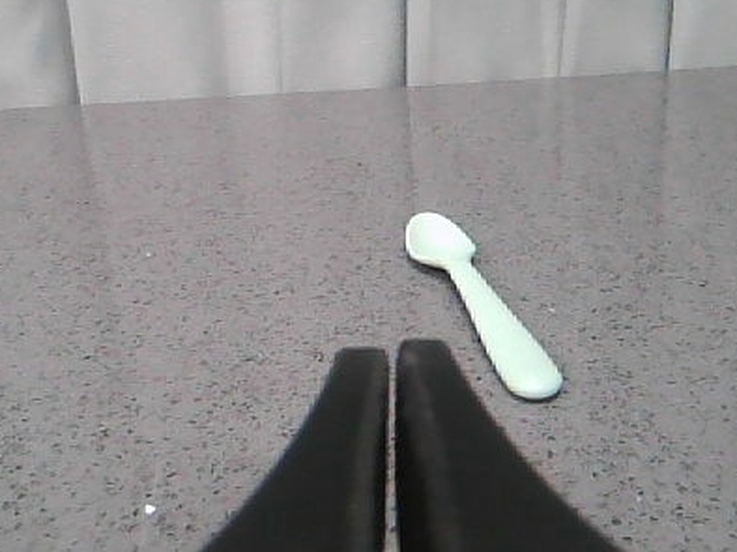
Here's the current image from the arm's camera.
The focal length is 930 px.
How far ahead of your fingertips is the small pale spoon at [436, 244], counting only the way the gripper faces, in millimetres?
315 millimeters
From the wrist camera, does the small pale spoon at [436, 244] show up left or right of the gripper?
right
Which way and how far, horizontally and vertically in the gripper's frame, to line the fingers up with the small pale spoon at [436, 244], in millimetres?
right 31 millimeters and down 131 millimeters
